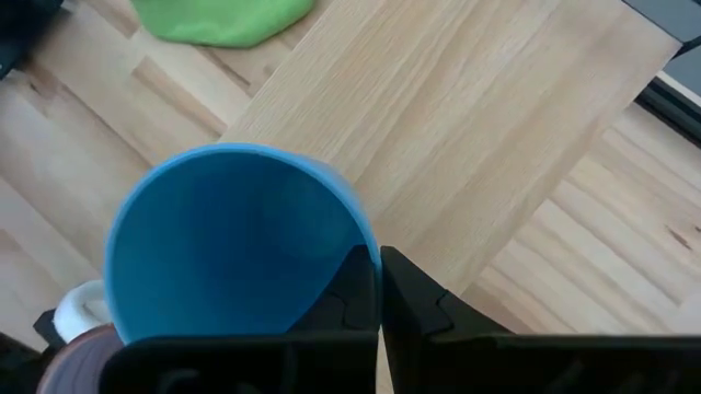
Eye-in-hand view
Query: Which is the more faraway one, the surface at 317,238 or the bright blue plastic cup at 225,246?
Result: the surface at 317,238
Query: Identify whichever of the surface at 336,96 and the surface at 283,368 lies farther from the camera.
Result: the surface at 336,96
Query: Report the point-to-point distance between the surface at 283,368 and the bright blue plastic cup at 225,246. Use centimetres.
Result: 12.4 cm
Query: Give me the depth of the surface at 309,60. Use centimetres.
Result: 25.0 cm
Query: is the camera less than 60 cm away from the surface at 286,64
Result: yes
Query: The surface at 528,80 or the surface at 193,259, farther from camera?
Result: the surface at 528,80
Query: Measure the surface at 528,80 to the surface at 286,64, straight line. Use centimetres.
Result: 16.5 cm
